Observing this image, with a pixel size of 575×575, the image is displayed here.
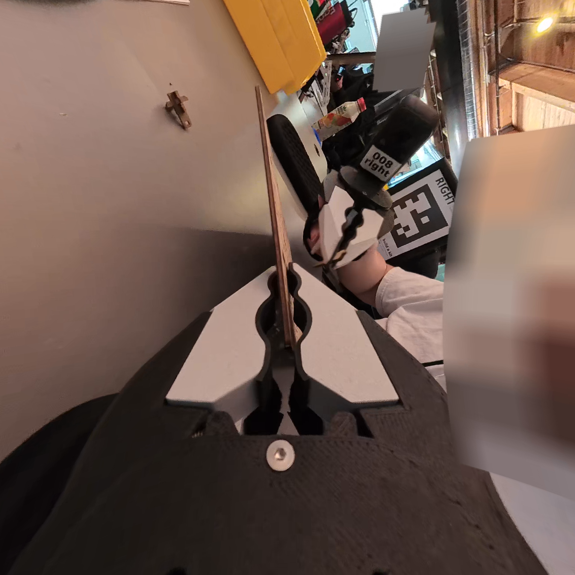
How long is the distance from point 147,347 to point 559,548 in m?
0.39

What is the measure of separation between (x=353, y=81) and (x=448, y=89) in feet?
16.36

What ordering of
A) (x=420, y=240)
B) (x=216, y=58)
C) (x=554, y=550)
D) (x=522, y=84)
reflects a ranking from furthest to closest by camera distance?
(x=522, y=84), (x=420, y=240), (x=216, y=58), (x=554, y=550)

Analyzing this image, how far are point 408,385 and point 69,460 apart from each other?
0.368 feet

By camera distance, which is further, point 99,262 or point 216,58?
point 216,58

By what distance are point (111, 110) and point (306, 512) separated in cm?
21.6

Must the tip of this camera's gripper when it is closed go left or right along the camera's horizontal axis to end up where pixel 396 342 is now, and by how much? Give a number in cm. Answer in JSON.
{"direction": "right", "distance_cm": 3.8}

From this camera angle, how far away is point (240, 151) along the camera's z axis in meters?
0.28

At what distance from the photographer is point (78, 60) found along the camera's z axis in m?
0.14

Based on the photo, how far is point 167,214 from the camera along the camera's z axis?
0.16 metres

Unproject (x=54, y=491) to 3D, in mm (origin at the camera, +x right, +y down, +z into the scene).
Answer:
(-73, 64, 76)

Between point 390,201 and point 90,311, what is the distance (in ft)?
0.96

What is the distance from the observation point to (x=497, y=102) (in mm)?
4444

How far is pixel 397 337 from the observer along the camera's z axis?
1.288ft

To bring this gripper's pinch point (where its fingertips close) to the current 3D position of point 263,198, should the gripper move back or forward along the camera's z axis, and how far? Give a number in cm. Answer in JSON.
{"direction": "forward", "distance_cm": 14.6}

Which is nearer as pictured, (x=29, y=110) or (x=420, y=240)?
(x=29, y=110)

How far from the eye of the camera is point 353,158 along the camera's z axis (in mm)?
2138

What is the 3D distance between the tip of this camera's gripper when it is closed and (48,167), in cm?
12.5

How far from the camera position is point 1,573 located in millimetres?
63

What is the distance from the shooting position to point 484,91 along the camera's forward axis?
456.8 centimetres

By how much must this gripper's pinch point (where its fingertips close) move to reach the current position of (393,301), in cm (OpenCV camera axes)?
(19.6, 4.0, 29.4)

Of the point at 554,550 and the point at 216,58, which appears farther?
the point at 216,58

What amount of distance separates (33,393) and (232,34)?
19.99 inches

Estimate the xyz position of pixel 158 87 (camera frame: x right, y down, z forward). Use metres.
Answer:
(-0.103, -0.160, 0.193)

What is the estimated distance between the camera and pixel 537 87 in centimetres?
362.2

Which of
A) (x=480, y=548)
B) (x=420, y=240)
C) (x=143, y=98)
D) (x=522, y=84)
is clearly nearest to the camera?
(x=480, y=548)

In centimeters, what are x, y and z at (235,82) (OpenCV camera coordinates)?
(-7.0, -27.8, 32.6)
